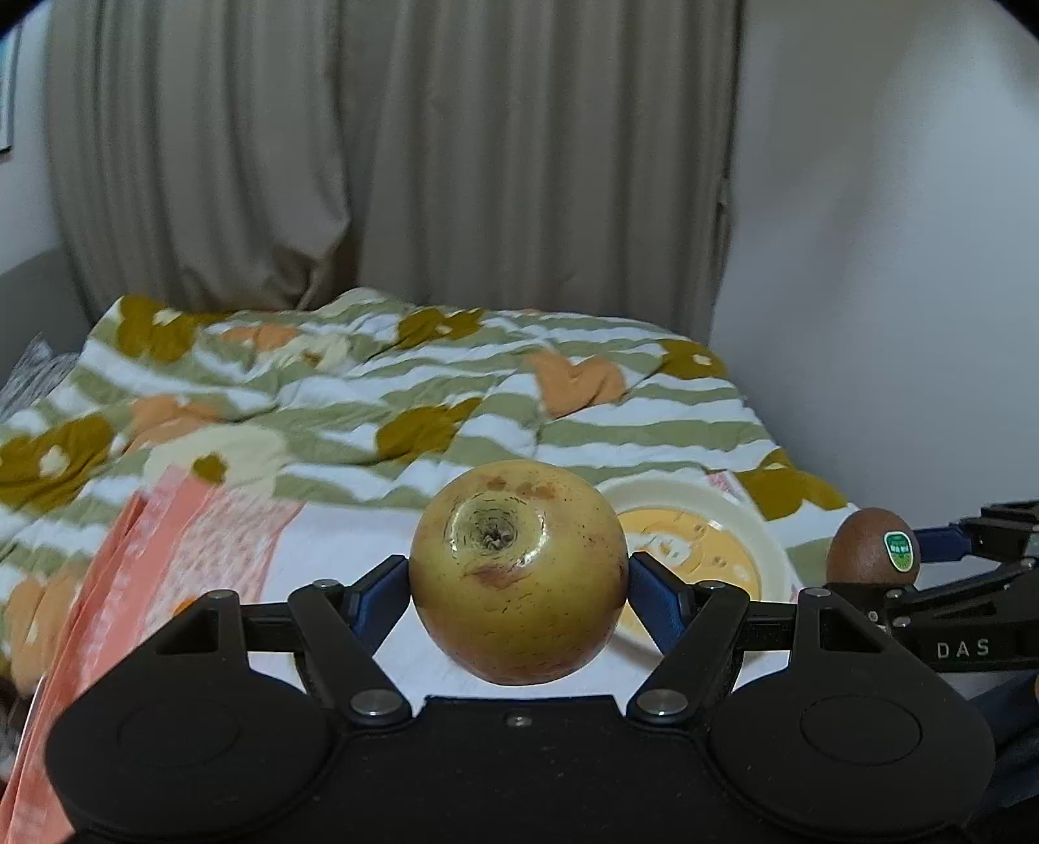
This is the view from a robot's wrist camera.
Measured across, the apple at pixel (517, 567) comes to 6.1 cm.
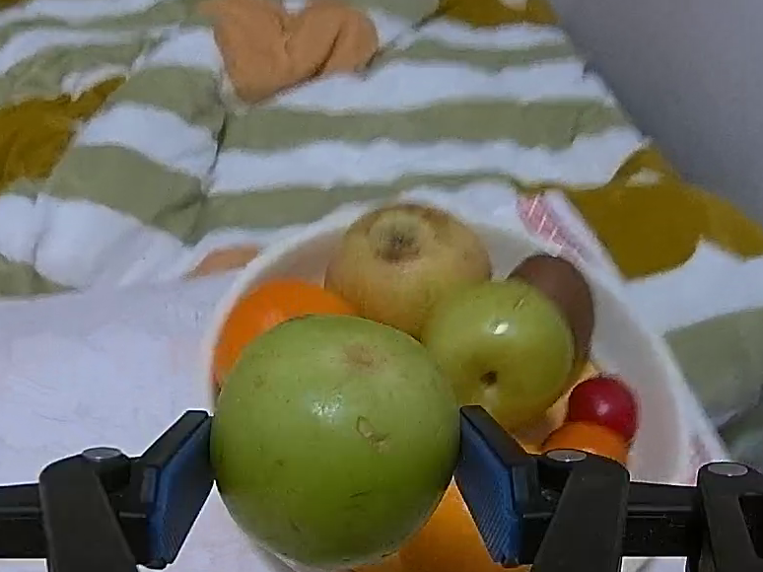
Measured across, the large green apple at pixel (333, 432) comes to 4.6 cm.
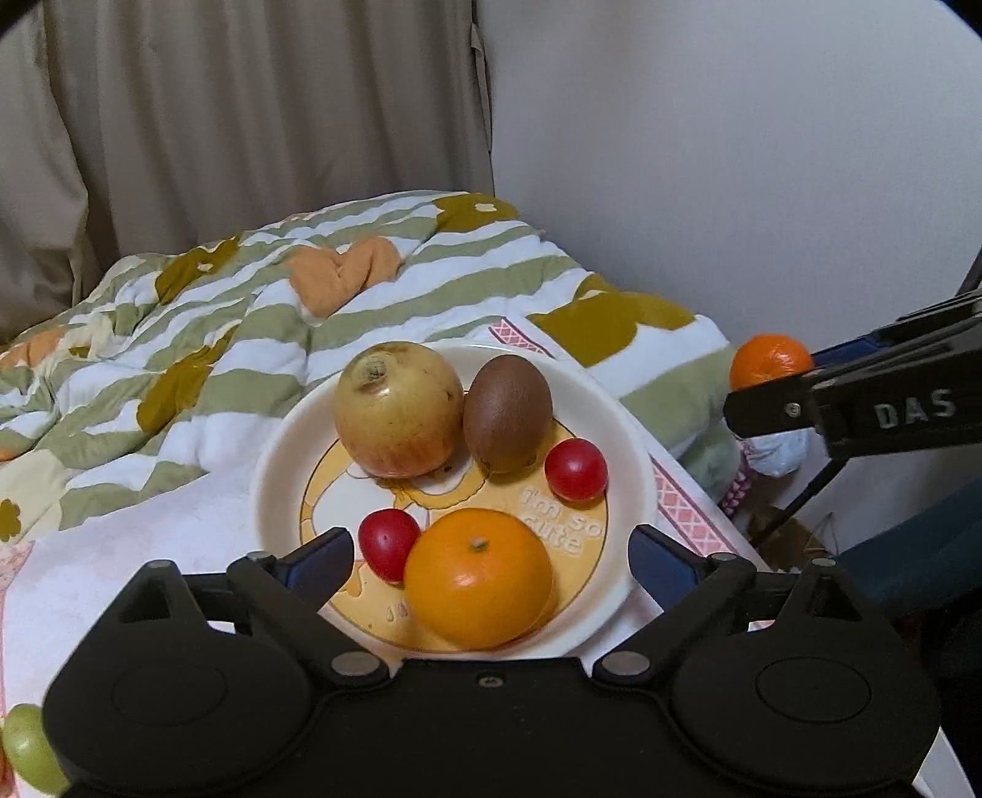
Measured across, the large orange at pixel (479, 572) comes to 5.8 cm.
